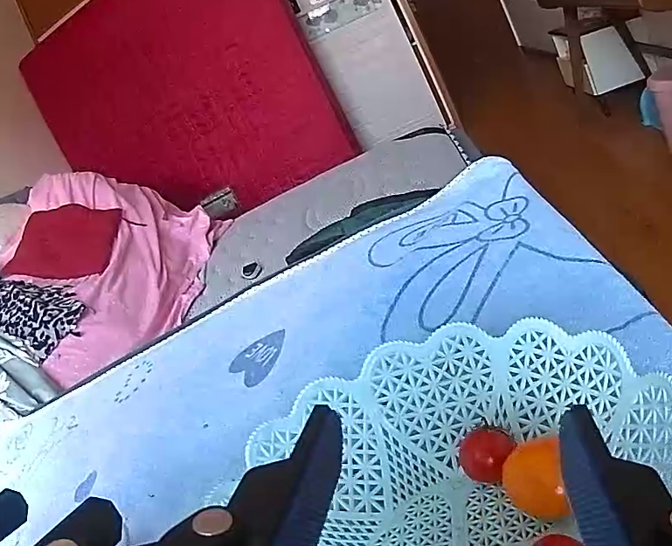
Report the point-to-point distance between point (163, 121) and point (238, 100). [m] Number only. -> 0.51
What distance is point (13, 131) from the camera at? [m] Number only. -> 2.88
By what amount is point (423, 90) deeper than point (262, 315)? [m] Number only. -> 2.77
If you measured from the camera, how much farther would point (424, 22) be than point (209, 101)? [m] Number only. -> 1.92
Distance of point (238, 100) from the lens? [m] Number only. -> 3.05
